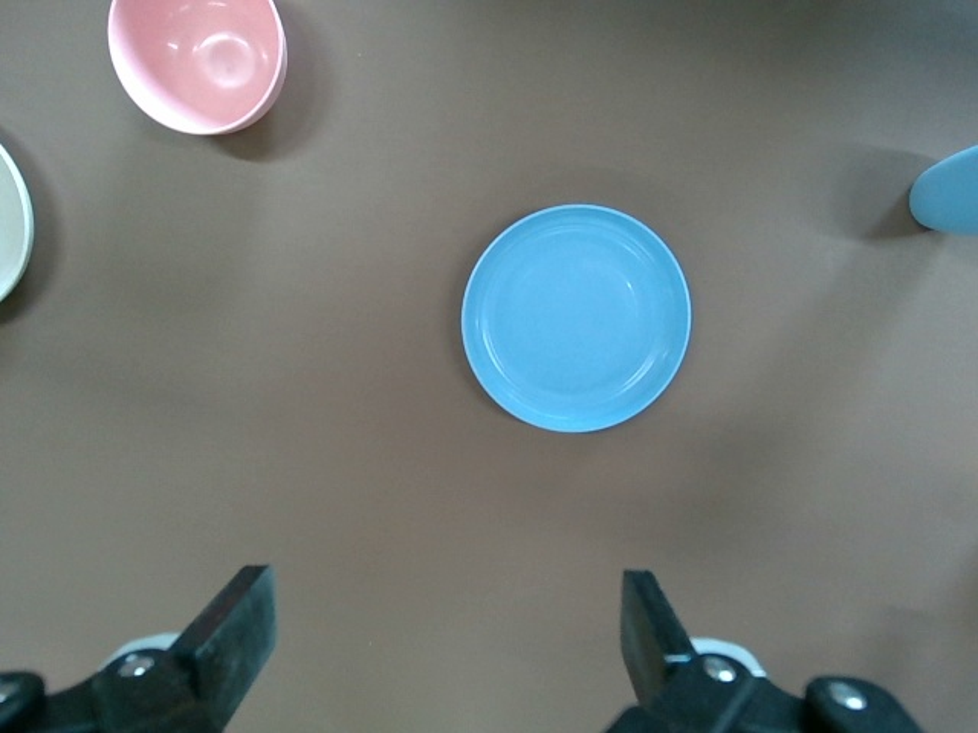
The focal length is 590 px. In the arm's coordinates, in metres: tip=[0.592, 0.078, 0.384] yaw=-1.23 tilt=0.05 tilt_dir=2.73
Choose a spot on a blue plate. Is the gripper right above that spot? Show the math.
Blue plate: pixel (575, 309)
Spot straight below the gripper: (490, 372)
Offset right in the picture ≈ 0.077 m
Offset up in the picture ≈ 0.055 m
Picture right, in the arm's axes = (cos(yaw), sin(yaw)) = (cos(-1.23), sin(-1.23)) = (0.334, -0.942)
Picture up, in the arm's axes = (-sin(yaw), cos(yaw)) = (0.942, 0.334)
Move = offset right × picture right + offset up × picture up = 0.077 × (0.334, -0.942) + 0.055 × (0.942, 0.334) = (0.078, -0.054) m
New position = tip + move = (0.592, 0.078) + (0.078, -0.054) = (0.670, 0.024) m
Distance to move = √(0.078² + (-0.054)²) = 0.095 m
Lined up (within 0.02 m)? 0.095 ≥ 0.02, so no
